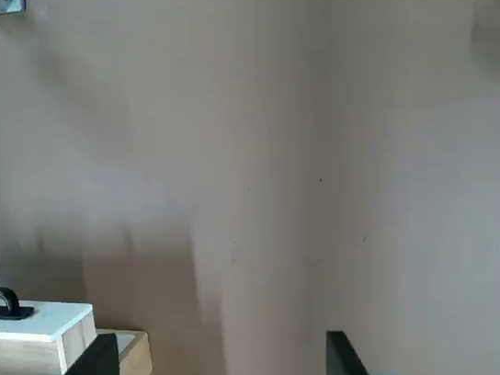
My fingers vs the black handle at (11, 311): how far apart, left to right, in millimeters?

With respect to the gripper tips, the lateral displacement of the black handle at (11, 311) is 288 millimeters left.

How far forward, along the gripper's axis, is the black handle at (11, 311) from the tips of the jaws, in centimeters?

Looking down the gripper's axis, the fingertips are behind the black handle at (11, 311) by 28.0 centimeters.

